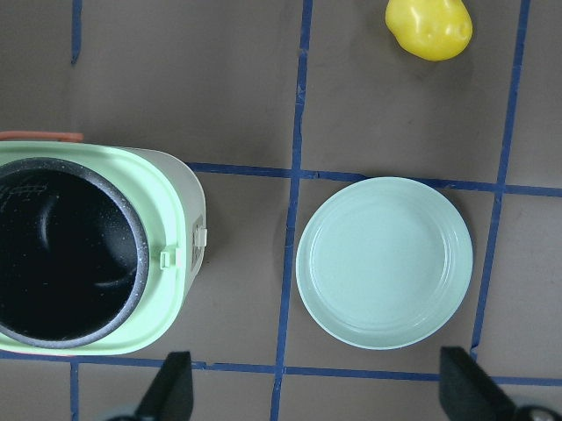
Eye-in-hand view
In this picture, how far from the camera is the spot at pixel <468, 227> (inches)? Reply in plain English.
In this image, the depth of the spot at pixel <468, 227> is roughly 18.8 inches.
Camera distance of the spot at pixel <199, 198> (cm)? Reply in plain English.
The distance between the lens and the spot at pixel <199, 198> is 39.6 centimeters.
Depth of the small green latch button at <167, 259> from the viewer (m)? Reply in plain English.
The z-distance from the camera to the small green latch button at <167, 259> is 0.289 meters.
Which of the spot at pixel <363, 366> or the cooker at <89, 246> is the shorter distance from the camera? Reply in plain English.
Of the spot at pixel <363, 366> and the cooker at <89, 246>, the lower depth value goes to the cooker at <89, 246>.
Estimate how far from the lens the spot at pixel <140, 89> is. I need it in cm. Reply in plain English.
In camera coordinates, the spot at pixel <140, 89> has a depth of 44.3 centimeters.
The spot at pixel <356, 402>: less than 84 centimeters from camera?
yep
